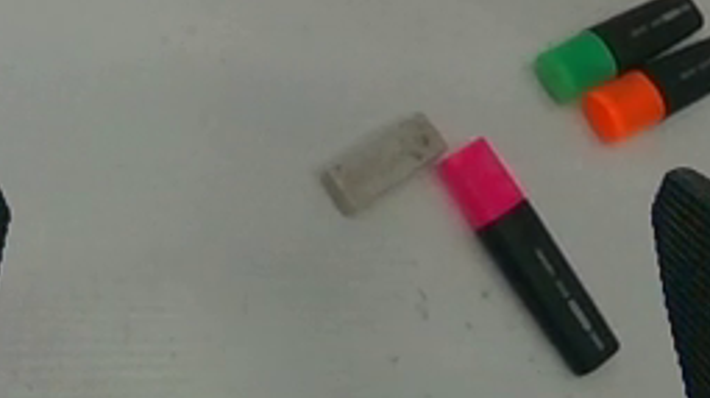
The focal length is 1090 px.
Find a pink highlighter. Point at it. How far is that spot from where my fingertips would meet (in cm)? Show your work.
Where the fingertips would meet: at (316, 246), depth ~ 14.8 cm
Pink highlighter: at (499, 212), depth ~ 45.0 cm
Ahead = object depth - fingertip depth = 45.0 - 14.8 = 30.2 cm
Right of the fingertips ~ 5.9 cm
Down from the fingertips ~ 3.6 cm
Distance = sqrt(ahead**2 + right**2 + down**2) = sqrt(30.2**2 + 5.9**2 + 3.6**2) = 31.0 cm
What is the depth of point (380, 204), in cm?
44.8
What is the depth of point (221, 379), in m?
0.393
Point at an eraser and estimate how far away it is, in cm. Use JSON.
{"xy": [380, 162], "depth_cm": 44.5}
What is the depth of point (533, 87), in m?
0.503
